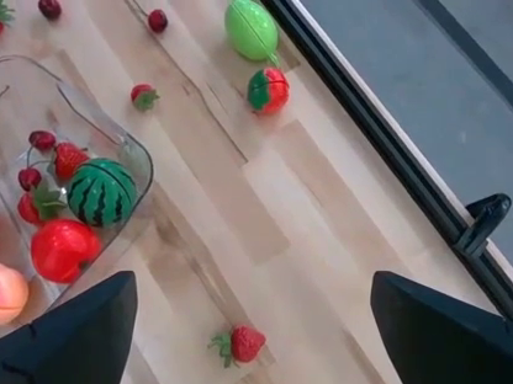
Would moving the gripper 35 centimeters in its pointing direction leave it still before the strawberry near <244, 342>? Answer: no
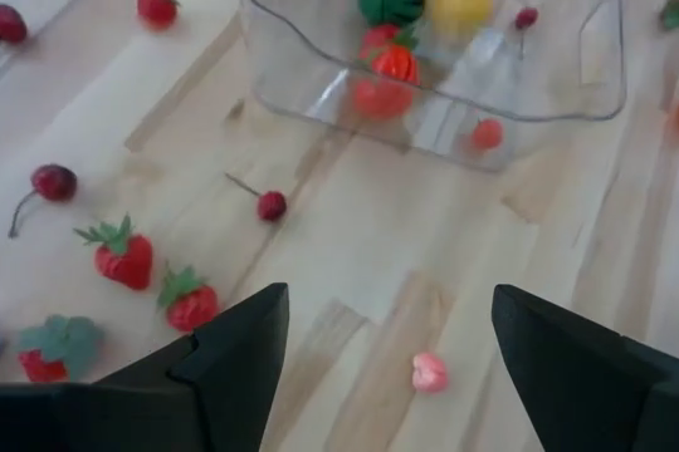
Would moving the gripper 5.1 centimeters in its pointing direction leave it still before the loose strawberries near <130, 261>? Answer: yes
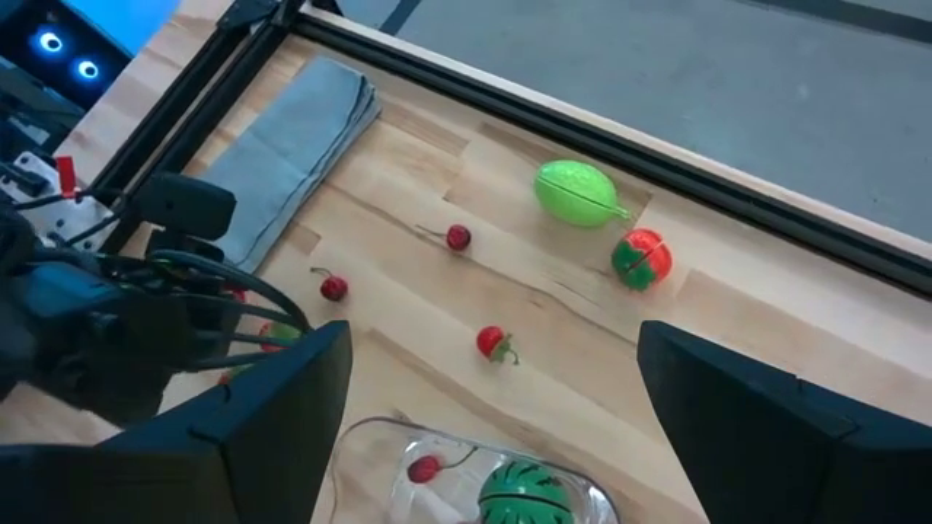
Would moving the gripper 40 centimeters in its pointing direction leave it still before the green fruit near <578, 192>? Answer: no
